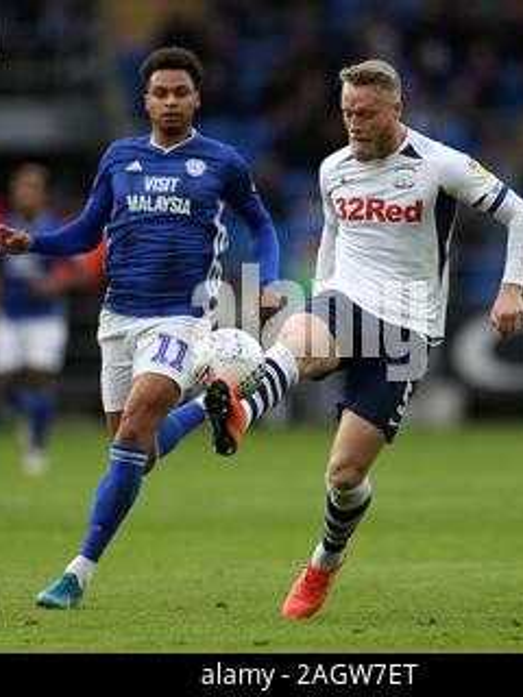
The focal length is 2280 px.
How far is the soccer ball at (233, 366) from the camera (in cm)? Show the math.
Edges: (193, 362), (265, 362)
Physical size ≈ 31.0 cm
Size in the image = 265 - 193 = 72 px
Depth = focal length × physical size / size in the image = 2280 × 31.0 / 72 = 981.7 cm
